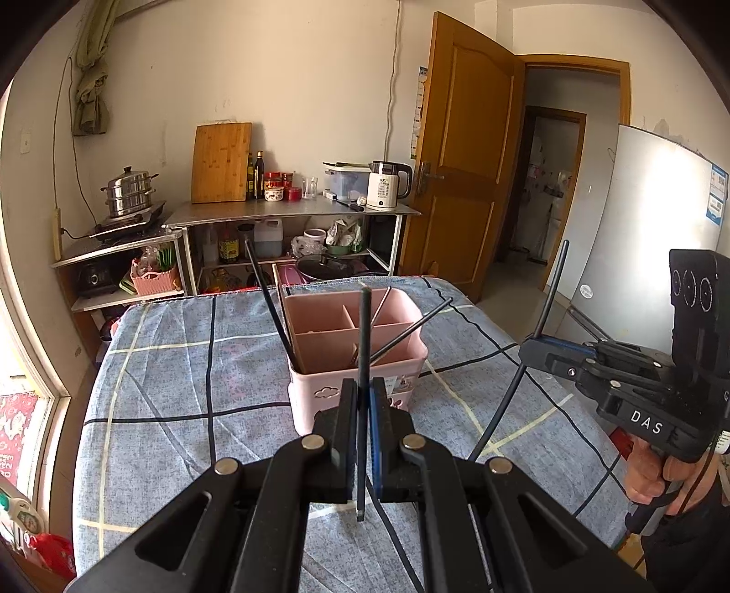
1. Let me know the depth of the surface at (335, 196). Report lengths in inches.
Its depth is about 56.0 inches.
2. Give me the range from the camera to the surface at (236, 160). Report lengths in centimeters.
I'd estimate 119.7 centimeters.
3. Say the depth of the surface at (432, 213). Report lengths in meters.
It's roughly 1.492 meters from the lens.
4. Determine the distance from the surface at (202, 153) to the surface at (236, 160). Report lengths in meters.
roughly 0.202 meters
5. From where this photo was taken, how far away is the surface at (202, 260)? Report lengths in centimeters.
The surface at (202, 260) sits about 132.6 centimeters away.
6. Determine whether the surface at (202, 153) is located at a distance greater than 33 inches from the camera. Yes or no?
yes
